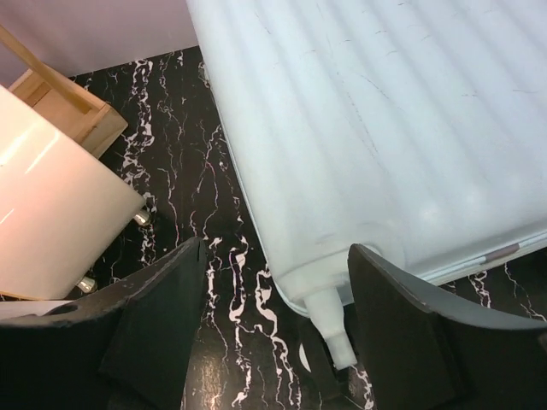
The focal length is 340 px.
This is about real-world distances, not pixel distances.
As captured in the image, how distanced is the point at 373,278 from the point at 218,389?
0.39 meters

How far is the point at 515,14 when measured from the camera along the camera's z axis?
10.43 inches

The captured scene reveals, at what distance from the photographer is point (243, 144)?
0.26 m

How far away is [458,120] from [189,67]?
21.42 inches

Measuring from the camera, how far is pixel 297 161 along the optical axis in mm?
244

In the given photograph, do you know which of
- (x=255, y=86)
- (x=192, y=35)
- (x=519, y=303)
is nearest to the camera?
(x=255, y=86)

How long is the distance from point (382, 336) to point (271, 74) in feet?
0.77

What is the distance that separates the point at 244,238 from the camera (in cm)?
49.4

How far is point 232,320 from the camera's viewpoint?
1.487 feet

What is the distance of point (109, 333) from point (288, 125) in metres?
0.21

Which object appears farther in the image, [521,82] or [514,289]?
[514,289]

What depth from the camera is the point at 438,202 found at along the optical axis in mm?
226

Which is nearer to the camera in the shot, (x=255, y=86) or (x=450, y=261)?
(x=450, y=261)

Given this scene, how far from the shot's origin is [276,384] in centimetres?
41.5

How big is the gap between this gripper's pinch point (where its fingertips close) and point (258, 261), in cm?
33.3

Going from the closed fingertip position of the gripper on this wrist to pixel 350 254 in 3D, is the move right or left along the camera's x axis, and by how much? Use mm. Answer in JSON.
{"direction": "right", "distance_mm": 35}

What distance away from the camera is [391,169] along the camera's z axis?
0.23 m

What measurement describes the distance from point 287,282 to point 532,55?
0.25 metres

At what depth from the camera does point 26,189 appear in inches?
12.88

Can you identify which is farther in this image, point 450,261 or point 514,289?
point 514,289

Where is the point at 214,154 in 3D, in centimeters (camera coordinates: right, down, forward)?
(-10.3, -9.1, 55.7)

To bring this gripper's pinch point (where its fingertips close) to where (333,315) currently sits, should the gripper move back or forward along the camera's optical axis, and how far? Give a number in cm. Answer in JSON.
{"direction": "forward", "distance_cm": 7.3}

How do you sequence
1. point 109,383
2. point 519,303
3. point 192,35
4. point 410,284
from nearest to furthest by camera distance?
point 109,383 < point 410,284 < point 519,303 < point 192,35

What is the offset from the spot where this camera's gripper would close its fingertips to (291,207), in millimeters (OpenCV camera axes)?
(12, -20, 83)

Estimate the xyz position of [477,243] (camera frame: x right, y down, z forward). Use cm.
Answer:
(14.1, 2.5, 23.3)

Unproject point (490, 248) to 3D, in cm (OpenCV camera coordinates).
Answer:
(16.0, 3.0, 24.9)

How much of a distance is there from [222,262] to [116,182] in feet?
0.59
